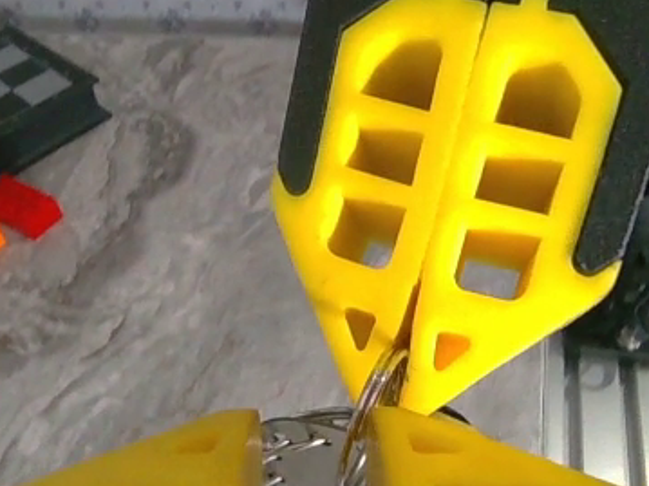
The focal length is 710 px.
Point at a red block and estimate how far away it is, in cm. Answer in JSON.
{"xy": [24, 208], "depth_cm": 54.7}
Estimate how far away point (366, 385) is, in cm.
10.2
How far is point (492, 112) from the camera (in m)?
0.10
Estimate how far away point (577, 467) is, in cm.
36.5
